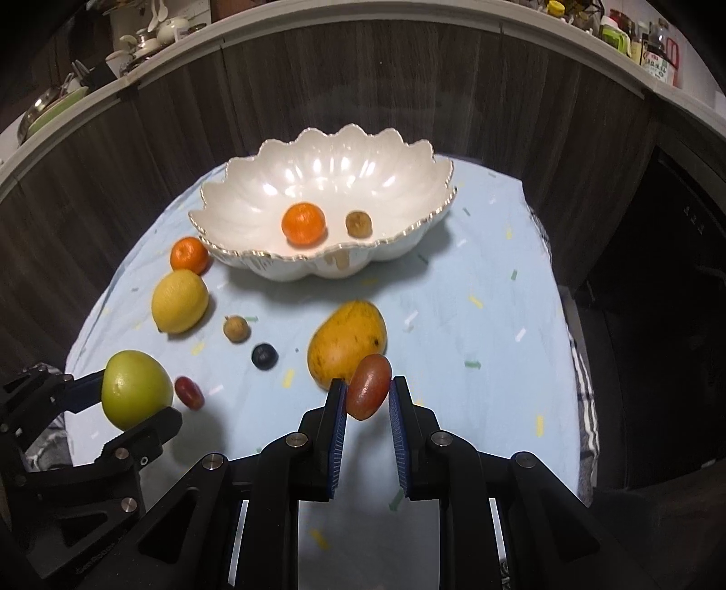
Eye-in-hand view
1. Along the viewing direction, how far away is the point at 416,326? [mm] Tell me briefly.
The scene depth at the point at 416,326 is 225 millimetres.
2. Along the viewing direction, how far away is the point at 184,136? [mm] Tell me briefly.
The scene depth at the point at 184,136 is 553 millimetres.
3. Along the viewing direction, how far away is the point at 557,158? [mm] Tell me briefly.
The scene depth at the point at 557,158 is 449 millimetres.
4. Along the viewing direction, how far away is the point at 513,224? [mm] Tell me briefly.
The scene depth at the point at 513,224 is 294 millimetres.
